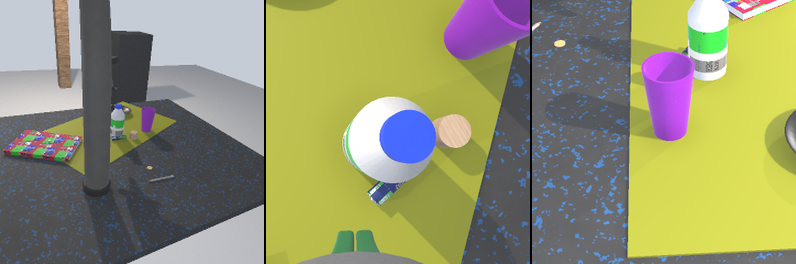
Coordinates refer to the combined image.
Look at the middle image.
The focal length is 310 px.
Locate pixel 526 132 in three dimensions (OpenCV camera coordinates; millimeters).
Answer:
(138, 0, 359)

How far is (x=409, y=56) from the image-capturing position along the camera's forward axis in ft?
1.088

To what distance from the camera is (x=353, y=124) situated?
0.211m

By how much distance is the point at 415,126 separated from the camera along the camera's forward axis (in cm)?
17.5

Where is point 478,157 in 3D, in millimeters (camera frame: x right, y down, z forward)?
(83, 27, 342)

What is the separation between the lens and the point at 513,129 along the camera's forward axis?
1.167ft

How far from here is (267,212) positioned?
0.290 m

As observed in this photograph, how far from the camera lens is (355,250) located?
307 millimetres

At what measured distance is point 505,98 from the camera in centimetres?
35.6

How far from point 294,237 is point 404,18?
0.252 meters

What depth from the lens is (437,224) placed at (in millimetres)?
327
